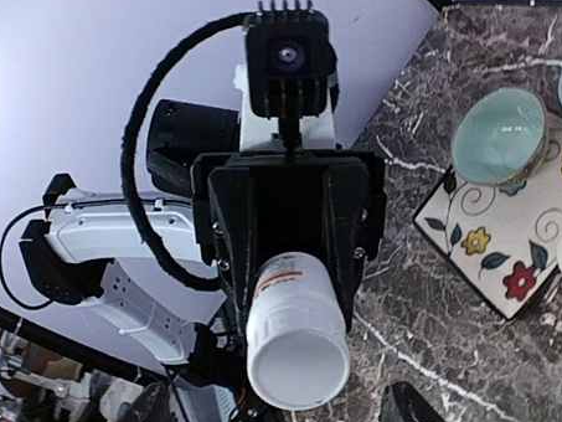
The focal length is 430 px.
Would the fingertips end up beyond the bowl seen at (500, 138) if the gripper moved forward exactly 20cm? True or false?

false

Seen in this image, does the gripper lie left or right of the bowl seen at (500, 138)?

left

